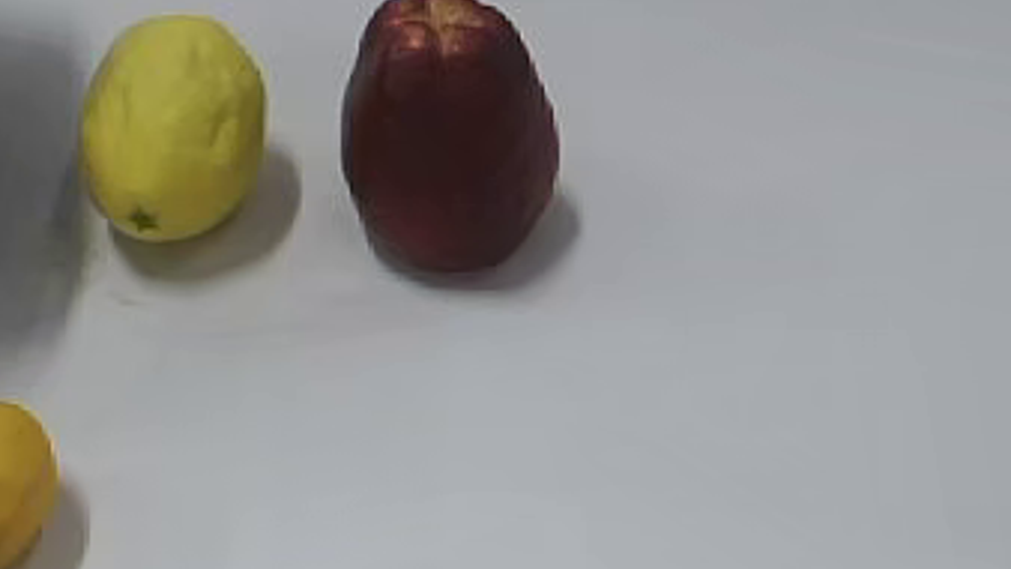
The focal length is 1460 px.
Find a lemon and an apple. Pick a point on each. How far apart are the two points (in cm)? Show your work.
Lemon: at (171, 106), depth ≈ 46.3 cm
Apple: at (453, 151), depth ≈ 45.7 cm
Gap across the image ≈ 9.0 cm
Depth gap = 46.3 - 45.7 = 0.6 cm
Straight-line distance = sqrt(gap across the image^2 + depth gap^2) = sqrt(9.0^2 + 0.6^2) = 9.0 cm
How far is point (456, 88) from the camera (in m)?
0.449
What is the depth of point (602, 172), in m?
0.531
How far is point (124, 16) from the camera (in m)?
0.580
